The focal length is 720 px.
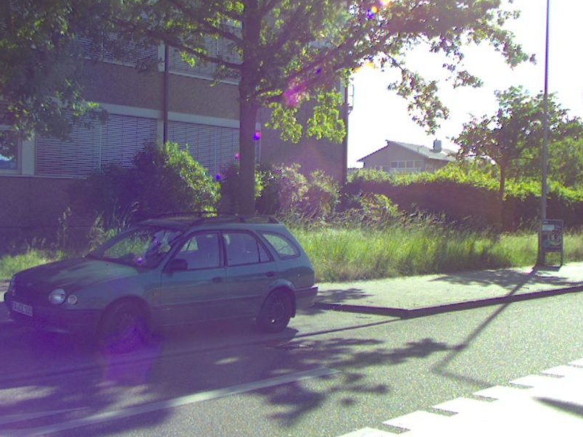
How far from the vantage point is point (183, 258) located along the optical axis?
30.6ft

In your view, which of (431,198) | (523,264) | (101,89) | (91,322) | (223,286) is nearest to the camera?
(91,322)

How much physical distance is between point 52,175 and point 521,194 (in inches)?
754

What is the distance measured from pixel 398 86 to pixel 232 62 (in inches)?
198

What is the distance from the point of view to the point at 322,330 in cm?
971

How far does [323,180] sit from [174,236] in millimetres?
22601

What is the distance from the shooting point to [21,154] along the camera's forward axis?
20856 millimetres

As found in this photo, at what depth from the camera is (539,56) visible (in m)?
18.0

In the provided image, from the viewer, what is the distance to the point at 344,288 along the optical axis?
13.3 m

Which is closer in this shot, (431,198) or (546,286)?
(546,286)

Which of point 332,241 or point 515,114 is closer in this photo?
point 332,241

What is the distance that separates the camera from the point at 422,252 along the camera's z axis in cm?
1811

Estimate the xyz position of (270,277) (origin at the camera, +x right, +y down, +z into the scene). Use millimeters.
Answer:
(-291, 725, 9194)

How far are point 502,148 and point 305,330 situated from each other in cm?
1655

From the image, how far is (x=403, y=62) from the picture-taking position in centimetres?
1918

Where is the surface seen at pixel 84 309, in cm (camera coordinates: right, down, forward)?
(-212, 89, 714)

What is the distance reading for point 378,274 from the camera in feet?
52.7

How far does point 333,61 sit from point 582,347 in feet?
32.2

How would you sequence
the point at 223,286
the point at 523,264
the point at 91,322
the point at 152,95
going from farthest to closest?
the point at 152,95 > the point at 523,264 > the point at 223,286 > the point at 91,322

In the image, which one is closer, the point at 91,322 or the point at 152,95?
the point at 91,322

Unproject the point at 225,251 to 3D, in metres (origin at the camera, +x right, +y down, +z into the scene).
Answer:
(-0.81, 0.39, 8.78)

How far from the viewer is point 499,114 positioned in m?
26.0

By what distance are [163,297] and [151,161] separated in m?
10.4
